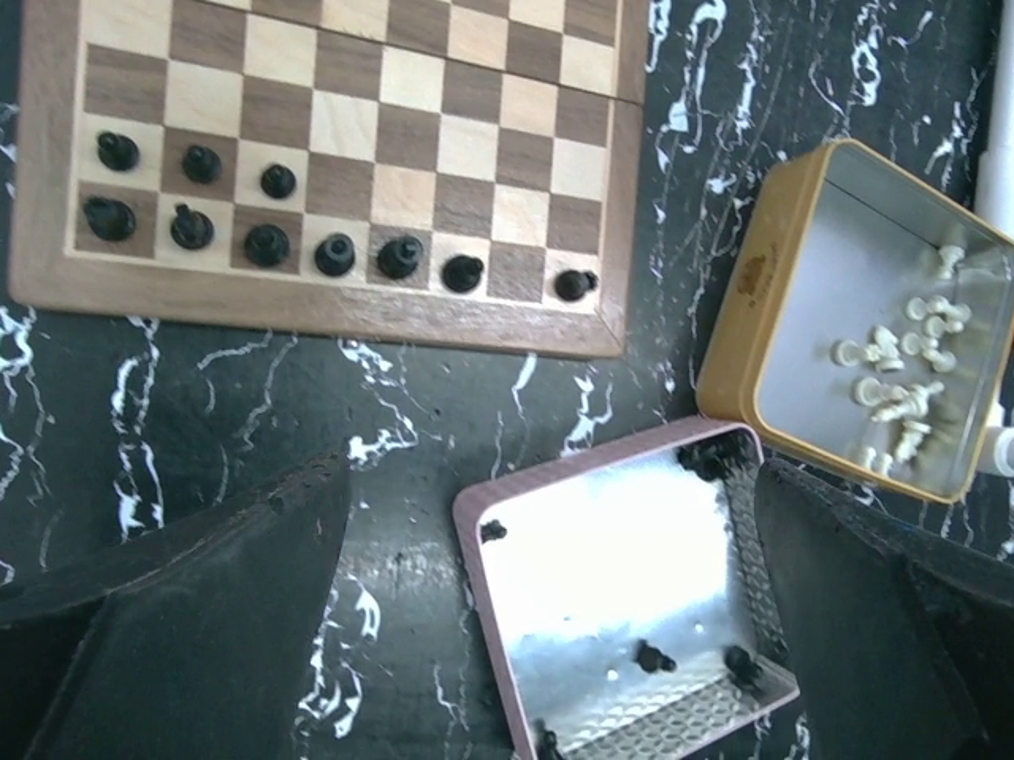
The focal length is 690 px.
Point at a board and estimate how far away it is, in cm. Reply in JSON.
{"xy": [444, 111], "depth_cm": 34.6}
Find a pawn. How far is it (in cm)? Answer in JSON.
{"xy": [461, 273], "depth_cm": 34.4}
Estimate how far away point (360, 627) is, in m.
0.36
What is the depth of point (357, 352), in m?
0.36
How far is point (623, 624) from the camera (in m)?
0.41
